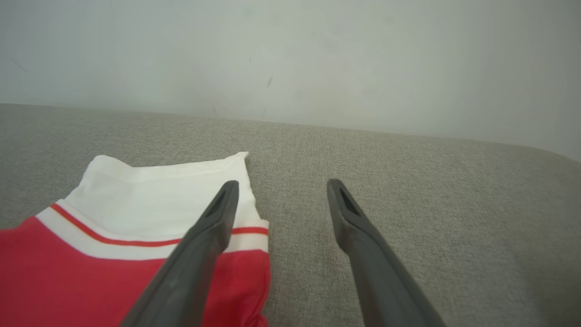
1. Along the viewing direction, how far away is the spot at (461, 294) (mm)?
119
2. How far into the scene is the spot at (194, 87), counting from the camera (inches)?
15.5
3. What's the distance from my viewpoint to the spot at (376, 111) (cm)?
35.0
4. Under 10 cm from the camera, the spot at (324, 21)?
No
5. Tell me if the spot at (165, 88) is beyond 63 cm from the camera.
No
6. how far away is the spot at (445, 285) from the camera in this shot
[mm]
122
